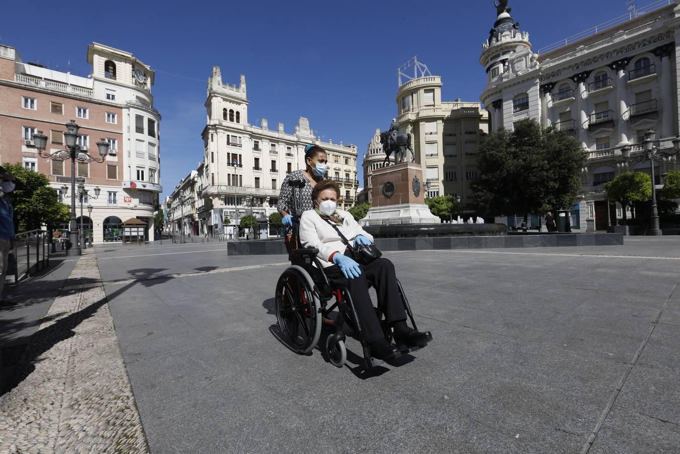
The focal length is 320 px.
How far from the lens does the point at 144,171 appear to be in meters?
38.5

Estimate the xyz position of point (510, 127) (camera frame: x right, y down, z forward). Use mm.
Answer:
(19717, -11446, 36938)

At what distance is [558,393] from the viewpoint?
1.92m

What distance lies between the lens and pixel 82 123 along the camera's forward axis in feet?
114

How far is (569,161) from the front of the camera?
25.3m

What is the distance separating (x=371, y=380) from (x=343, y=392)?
0.26 m

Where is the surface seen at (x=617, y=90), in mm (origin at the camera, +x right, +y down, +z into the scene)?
(26681, -13110, 30734)

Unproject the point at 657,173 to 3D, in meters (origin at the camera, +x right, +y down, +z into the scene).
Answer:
(28.24, -4.73, 28.41)

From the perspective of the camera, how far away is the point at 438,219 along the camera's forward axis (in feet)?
53.4

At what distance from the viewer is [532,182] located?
85.1ft

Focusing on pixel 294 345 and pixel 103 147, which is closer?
pixel 294 345

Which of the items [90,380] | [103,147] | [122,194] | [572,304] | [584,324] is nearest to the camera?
[90,380]

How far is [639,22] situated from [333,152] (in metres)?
45.9

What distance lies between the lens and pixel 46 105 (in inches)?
1302

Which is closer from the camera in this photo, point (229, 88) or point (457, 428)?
point (457, 428)

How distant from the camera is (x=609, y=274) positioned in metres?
5.79

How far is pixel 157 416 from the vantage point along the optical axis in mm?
1839

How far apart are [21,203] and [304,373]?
73.7 ft

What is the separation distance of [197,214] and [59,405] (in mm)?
67577

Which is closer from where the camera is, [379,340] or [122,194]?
[379,340]

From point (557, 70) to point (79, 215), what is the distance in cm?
5336

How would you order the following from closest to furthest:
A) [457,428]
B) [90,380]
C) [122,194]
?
[457,428] < [90,380] < [122,194]

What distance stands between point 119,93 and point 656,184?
180 ft
